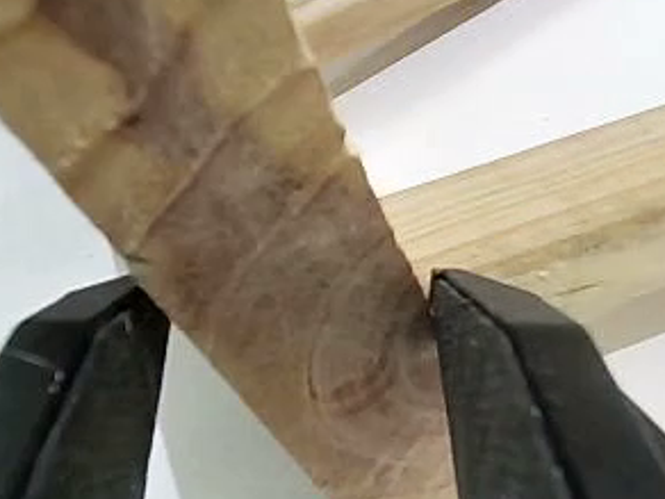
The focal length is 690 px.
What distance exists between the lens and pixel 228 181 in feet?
0.251

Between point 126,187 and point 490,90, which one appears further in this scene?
point 490,90

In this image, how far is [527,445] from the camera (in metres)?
0.066

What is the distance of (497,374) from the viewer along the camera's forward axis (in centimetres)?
7.5

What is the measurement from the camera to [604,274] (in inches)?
5.20

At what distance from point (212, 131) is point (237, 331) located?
2.6cm

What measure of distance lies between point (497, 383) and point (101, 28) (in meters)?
0.054

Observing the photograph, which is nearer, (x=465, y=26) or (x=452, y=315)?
(x=452, y=315)

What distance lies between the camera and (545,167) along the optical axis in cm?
15.4

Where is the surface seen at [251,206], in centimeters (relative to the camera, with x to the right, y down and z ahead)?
(-0.9, -0.5, 7.9)

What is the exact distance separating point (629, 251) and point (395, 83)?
0.139 m

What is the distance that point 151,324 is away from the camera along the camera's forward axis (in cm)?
8.5

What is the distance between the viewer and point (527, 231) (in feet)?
0.453

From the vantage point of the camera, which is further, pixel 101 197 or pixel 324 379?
pixel 324 379

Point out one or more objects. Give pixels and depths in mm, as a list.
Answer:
- board (156, 44): 68 mm

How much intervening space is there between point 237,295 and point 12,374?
26mm

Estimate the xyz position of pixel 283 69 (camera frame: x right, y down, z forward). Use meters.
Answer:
(-0.005, -0.019, 0.074)

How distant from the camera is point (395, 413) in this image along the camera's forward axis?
10.2cm
